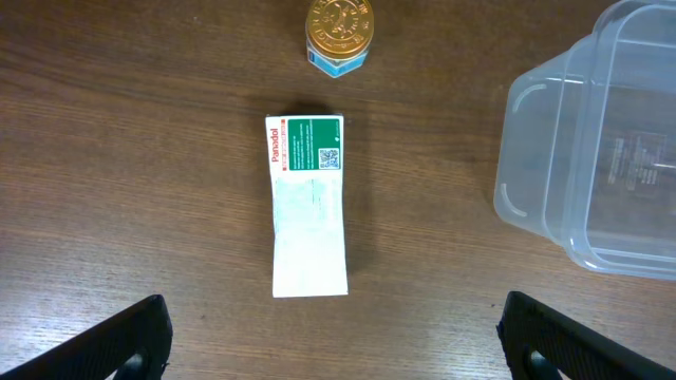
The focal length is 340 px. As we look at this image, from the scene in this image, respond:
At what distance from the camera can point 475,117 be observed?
258 mm

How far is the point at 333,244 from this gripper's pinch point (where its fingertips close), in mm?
131

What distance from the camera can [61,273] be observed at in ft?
0.81

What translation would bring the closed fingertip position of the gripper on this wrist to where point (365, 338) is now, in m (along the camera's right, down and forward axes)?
(0.022, 0.080, 0.170)

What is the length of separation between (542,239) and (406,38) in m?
0.19

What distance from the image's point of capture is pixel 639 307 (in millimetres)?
277

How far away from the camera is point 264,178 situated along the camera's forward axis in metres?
0.25

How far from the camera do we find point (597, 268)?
0.568ft

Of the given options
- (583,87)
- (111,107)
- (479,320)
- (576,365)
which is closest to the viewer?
(576,365)

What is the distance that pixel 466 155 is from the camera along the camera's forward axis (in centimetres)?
26.0

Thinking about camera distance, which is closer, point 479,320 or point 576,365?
point 576,365

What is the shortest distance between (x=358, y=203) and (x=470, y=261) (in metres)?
0.10

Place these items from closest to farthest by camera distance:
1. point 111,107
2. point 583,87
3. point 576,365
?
point 576,365 < point 583,87 < point 111,107

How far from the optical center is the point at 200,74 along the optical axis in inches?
9.63

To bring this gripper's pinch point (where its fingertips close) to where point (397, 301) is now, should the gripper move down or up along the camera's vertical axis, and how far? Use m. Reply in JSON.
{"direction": "down", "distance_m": 0.051}

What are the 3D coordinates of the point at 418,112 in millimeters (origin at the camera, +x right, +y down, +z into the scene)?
(59, -59, 256)

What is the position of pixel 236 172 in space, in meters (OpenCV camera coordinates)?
(-0.075, -0.014, 0.251)

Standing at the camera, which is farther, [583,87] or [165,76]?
[165,76]

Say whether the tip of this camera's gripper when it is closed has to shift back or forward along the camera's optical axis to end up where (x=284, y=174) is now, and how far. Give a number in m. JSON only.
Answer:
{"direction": "forward", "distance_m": 0.128}

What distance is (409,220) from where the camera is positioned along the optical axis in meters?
0.26

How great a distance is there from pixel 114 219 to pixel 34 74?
11.4cm

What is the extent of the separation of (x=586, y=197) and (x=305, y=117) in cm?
16.2

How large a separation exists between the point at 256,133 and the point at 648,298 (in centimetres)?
33.9

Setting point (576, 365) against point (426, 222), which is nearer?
point (576, 365)

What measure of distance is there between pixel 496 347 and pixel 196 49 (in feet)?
1.06

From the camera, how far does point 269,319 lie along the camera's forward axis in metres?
0.26

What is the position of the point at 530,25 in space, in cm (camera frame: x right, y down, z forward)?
(14.4, -12.5, 25.6)
